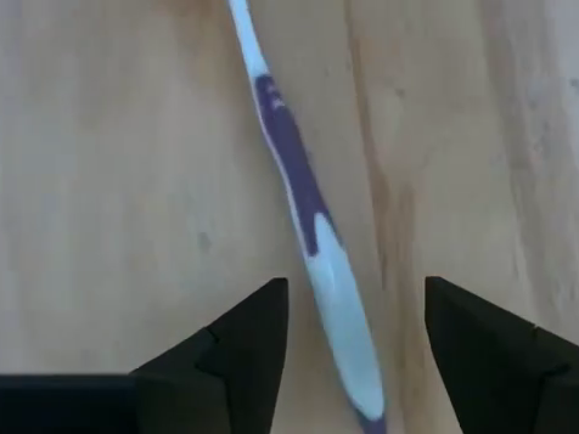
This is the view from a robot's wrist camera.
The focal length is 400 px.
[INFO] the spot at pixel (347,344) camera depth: 110 millimeters
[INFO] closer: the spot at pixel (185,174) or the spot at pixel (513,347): the spot at pixel (513,347)
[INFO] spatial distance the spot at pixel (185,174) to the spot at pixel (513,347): 101 millimeters
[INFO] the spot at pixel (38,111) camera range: 131 millimeters
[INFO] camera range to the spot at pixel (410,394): 114 millimeters
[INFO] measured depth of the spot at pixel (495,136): 123 millimeters
